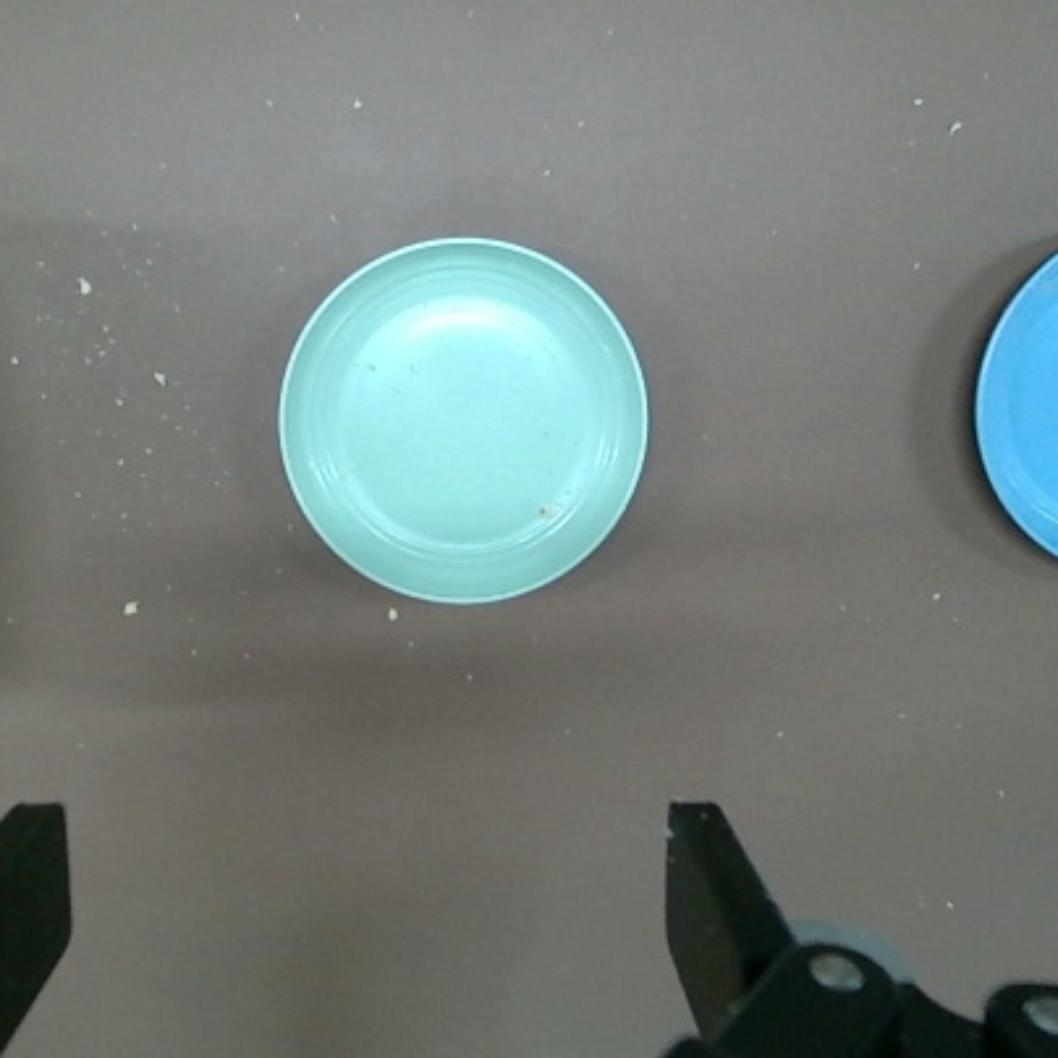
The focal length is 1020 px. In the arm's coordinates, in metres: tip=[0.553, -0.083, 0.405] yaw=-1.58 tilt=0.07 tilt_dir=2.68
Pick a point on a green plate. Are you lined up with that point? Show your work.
Green plate: pixel (464, 420)
Spot straight below the gripper: (439, 442)
Gap right in the image ≈ 0.014 m
Gap up in the image ≈ 0.012 m
Image right, in the arm's axes = (cos(yaw), sin(yaw)) = (cos(-1.58), sin(-1.58)) = (-0.009, -1.000)
Image up, in the arm's axes = (-sin(yaw), cos(yaw)) = (1.000, -0.009)
Move = gap right × image right + gap up × image up = 0.014 × (-0.009, -1.000) + 0.012 × (1.000, -0.009) = (0.012, -0.014) m
New position = tip + move = (0.553, -0.083) + (0.012, -0.014) = (0.565, -0.097) m
Length of the move = √(0.012² + (-0.014)²) = 0.018 m
Lined up (within 0.02 m)? 0.018 < 0.02, so yes
